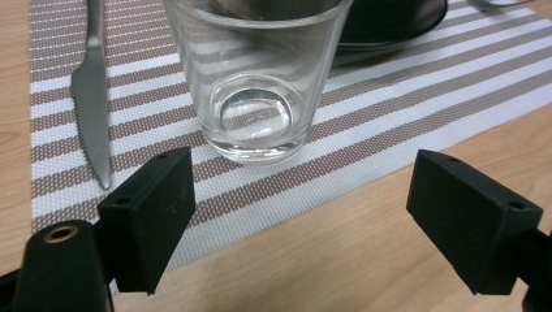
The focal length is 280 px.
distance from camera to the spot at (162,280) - 12 cm
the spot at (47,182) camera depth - 14 cm
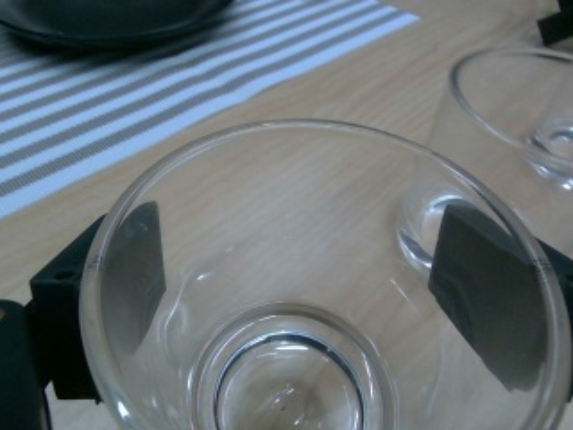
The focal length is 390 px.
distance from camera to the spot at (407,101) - 28 cm
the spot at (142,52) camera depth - 30 cm
